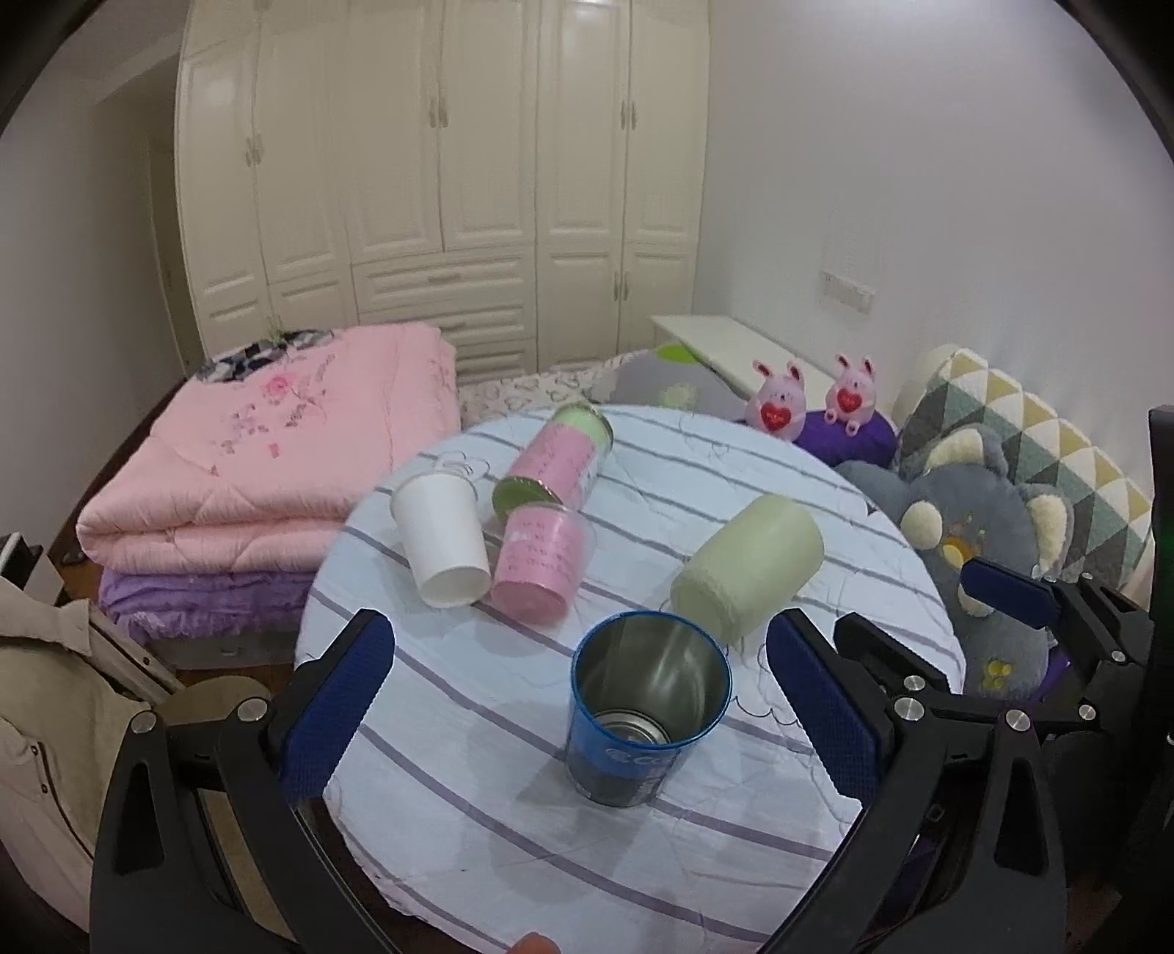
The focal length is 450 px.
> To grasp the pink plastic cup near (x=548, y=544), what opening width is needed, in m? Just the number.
0.06
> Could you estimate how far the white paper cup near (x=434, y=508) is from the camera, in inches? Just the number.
12
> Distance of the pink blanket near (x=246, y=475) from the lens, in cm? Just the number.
68
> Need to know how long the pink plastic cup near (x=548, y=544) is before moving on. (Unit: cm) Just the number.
9
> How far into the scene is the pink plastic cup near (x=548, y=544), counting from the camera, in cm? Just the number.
30
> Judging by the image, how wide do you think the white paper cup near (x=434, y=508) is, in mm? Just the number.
57
